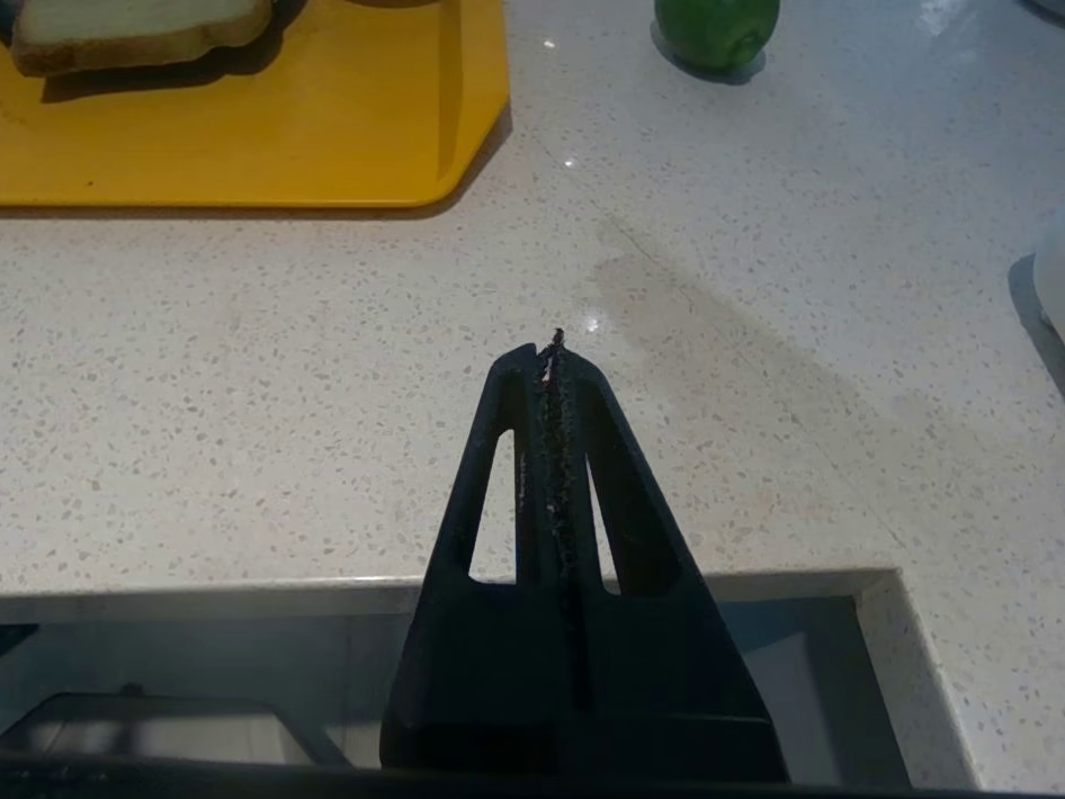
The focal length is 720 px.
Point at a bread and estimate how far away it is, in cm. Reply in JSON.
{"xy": [77, 35], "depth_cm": 38.4}
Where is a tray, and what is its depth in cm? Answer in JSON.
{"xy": [337, 116], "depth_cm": 40.5}
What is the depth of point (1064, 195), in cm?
39.2
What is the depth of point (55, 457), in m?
0.291
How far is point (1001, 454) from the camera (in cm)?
30.8
